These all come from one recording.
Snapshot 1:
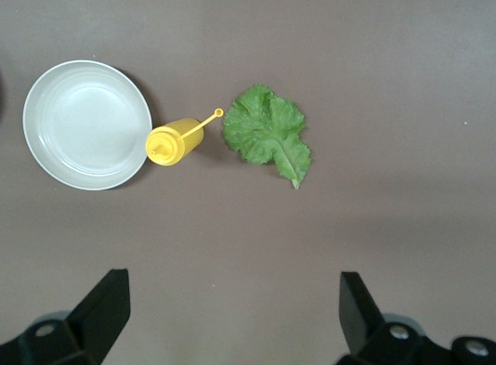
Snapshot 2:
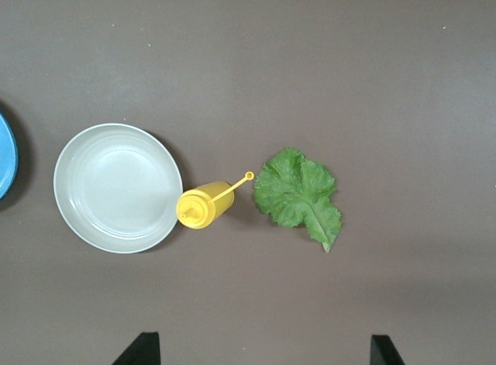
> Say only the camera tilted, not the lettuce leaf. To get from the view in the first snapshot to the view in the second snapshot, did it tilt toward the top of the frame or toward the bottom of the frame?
Toward the top of the frame.
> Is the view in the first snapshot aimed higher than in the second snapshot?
No.
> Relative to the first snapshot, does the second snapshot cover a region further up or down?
Up.
